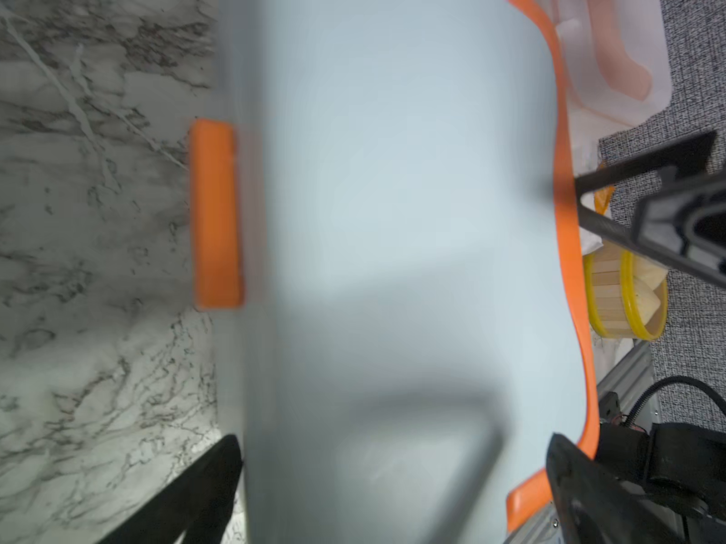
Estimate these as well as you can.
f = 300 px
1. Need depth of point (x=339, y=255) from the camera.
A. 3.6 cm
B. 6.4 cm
B
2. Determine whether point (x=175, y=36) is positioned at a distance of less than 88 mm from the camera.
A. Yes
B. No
B
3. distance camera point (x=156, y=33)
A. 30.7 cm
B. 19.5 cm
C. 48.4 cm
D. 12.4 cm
B
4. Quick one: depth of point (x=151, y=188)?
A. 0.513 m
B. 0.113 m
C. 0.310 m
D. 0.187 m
D
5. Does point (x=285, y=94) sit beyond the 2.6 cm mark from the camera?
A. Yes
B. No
A
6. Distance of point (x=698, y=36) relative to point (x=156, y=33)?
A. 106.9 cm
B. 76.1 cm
B
